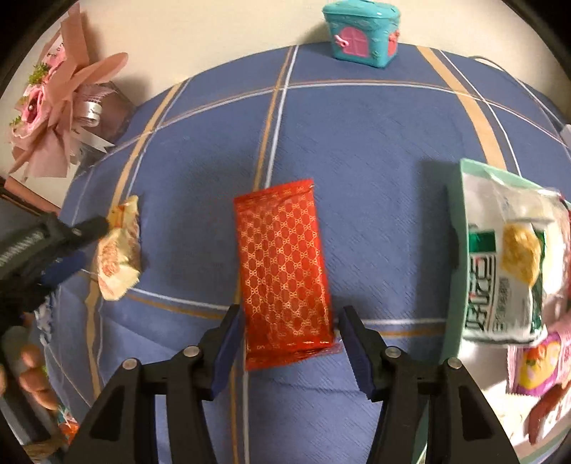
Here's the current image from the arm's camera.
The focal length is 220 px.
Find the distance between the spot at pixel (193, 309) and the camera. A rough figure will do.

6 in

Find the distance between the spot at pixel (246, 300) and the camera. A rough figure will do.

5 in

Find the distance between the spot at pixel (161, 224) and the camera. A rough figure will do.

7 in

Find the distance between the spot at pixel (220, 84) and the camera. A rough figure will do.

9 in

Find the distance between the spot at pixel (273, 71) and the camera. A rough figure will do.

8 in

